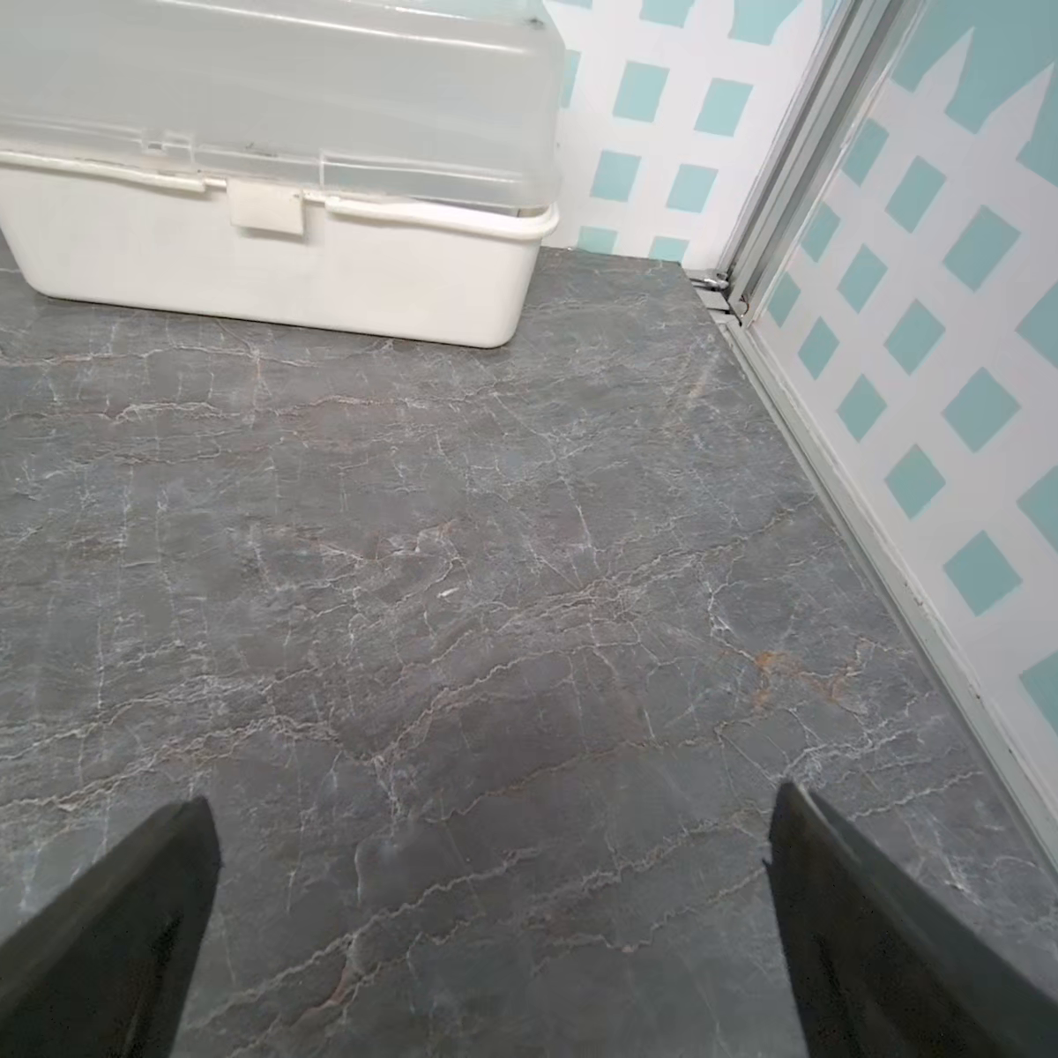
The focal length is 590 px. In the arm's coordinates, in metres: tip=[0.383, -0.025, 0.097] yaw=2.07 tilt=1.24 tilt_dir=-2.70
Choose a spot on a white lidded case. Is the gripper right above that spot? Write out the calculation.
White lidded case: pixel (270, 184)
Spot straight below the gripper: (432, 963)
Error right in the image ~ -0.095 m
Error up in the image ~ 0.247 m
Image right, in the arm's axes = (cos(yaw), sin(yaw)) = (cos(2.07), sin(2.07)) = (-0.479, 0.878)
Image up, in the arm's axes = (-sin(yaw), cos(yaw)) = (-0.878, -0.479)
Move = error right * image right + error up * image up = -0.095 * (-0.479, 0.878) + 0.247 * (-0.878, -0.479) = (-0.171, -0.202) m
Goal = tip + move = (0.383, -0.025) + (-0.171, -0.202) = (0.212, -0.227) m
Length of the move = sqrt((-0.171)**2 + (-0.202)**2) = 0.265 m
Lined up (within 0.02 m)? 0.265 >= 0.02, so no
